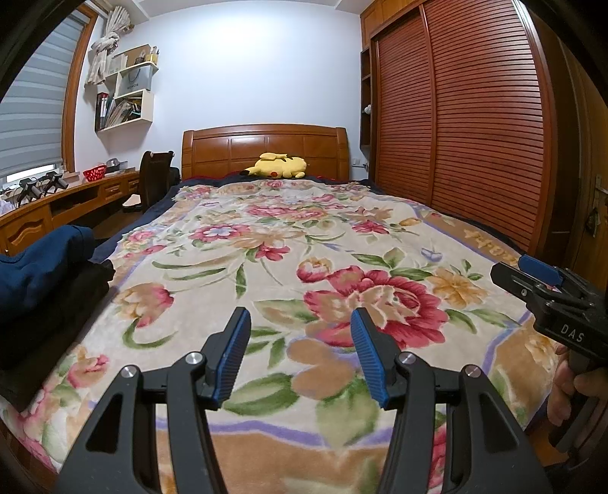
Q1. From the viewpoint of this shot, is the point at [277, 291] under 0.3 metres away?
A1. Nope.

Q2. how much farther is the point at [261, 147] compared to the point at [308, 238]
In metres, please. Number only.
A2. 1.11

Q3. Where along the depth axis is the point at [235, 160], counting from the camera, in metres? Number only.
A3. 1.80

Q4. Please tell me the depth of the point at [355, 104] as seen from the camera. In metres, please. Number only.
A4. 1.90

Q5. Tell me the distance from the viewpoint to the point at [346, 162]. In metres, please. Number only.
A5. 2.02

Q6. How far is it from the point at [261, 147] over to the point at [277, 291], in metres? Number only.
A6. 1.71

Q7. Say the depth of the point at [308, 127]. In metres, please. Number only.
A7. 1.88

